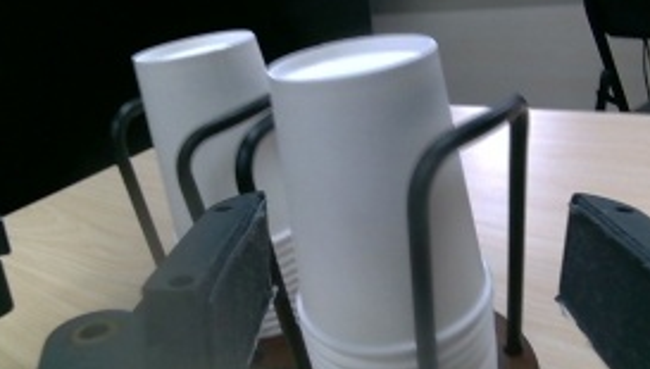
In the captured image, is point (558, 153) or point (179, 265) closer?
point (179, 265)

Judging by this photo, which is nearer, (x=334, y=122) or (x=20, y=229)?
(x=334, y=122)

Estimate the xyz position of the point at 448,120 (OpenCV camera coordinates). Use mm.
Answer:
(39, -20, 158)

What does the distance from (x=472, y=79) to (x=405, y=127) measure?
1.651m

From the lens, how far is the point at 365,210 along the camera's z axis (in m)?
0.153

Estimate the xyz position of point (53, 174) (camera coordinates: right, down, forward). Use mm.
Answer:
(-627, -22, 1260)

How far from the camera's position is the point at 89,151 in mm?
1325

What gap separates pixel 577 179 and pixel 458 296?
250 millimetres

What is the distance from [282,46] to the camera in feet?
4.849

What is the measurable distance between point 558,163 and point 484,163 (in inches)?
2.29

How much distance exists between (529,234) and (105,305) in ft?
0.896

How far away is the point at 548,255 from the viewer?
294 mm

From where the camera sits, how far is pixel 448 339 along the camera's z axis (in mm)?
167

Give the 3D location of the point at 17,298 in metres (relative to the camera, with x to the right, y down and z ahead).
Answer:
(-0.210, 0.079, 0.372)

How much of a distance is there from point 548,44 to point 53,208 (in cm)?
142.2

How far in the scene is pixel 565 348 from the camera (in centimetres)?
22.8

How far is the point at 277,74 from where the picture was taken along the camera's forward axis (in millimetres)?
161

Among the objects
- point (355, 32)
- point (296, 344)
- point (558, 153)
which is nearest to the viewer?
point (296, 344)

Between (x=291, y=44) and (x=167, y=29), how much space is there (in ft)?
1.115

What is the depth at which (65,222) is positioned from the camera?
0.476 meters

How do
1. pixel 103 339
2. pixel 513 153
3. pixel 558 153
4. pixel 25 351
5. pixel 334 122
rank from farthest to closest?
pixel 558 153 → pixel 25 351 → pixel 513 153 → pixel 334 122 → pixel 103 339

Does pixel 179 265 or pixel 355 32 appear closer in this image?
pixel 179 265

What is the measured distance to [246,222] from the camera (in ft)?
0.307
